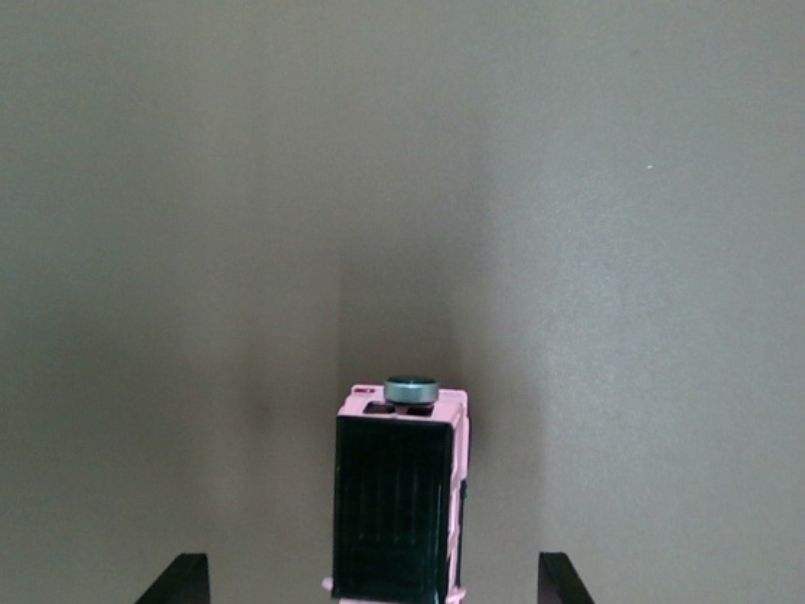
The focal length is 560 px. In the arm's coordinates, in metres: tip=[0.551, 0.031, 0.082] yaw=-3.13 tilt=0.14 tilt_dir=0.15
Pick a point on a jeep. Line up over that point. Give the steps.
Jeep: pixel (397, 531)
Where the gripper would land: (395, 515)
Offset right in the picture ≈ 0.001 m
Offset up in the picture ≈ -0.005 m
Picture right, in the arm's axes = (cos(yaw), sin(yaw)) = (cos(-3.13), sin(-3.13)) = (-1.000, -0.012)
Picture up, in the arm's axes = (-sin(yaw), cos(yaw)) = (0.012, -1.000)
Move = offset right × picture right + offset up × picture up = 0.001 × (-1.000, -0.012) + (-0.005) × (0.012, -1.000) = (-0.001, 0.005) m
Goal = tip + move = (0.551, 0.031) + (-0.001, 0.005) = (0.550, 0.036) m
Distance to move = √((-0.001)² + 0.005²) = 0.005 m
Lined up to begin with (within 0.02 m)? 0.005 < 0.02, so yes
